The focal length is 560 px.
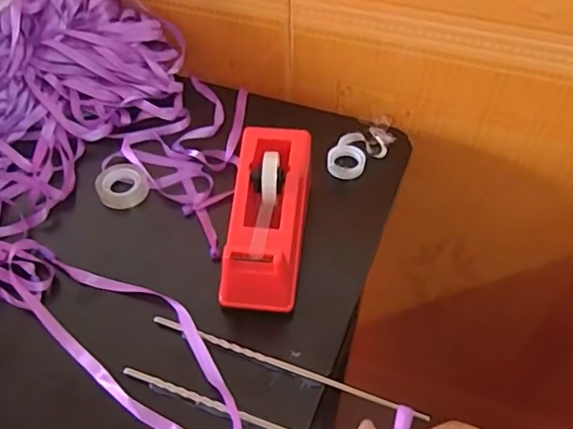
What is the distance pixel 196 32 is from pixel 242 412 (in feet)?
1.456

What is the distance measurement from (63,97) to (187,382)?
1.155 feet

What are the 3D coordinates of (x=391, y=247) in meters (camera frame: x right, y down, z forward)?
(0.147, 0.050, 0.784)

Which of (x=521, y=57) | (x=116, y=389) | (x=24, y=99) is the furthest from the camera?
(x=24, y=99)

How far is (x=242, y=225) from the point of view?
446mm

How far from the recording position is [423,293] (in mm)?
840

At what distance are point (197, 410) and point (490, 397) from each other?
2.218 feet

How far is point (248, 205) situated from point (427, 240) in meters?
0.379

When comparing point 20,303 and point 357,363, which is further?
point 357,363

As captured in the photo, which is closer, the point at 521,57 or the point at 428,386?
the point at 521,57

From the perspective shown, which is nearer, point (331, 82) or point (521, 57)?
point (521, 57)

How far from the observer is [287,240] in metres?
0.430

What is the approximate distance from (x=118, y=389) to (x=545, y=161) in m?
0.485

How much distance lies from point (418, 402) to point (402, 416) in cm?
57.9

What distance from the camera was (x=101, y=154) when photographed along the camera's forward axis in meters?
0.582

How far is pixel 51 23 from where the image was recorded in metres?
0.618

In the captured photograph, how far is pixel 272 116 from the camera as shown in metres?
0.609

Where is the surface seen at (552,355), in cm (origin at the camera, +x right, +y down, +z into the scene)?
(40.9, 22.1, 84.3)

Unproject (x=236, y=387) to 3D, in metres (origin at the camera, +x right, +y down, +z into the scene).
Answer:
(-0.037, 0.131, 0.402)

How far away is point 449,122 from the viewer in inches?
24.17

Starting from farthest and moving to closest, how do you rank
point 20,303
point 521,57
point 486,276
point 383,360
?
point 383,360 → point 486,276 → point 521,57 → point 20,303

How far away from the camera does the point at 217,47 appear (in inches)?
26.08

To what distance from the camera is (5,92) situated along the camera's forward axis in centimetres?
58.8
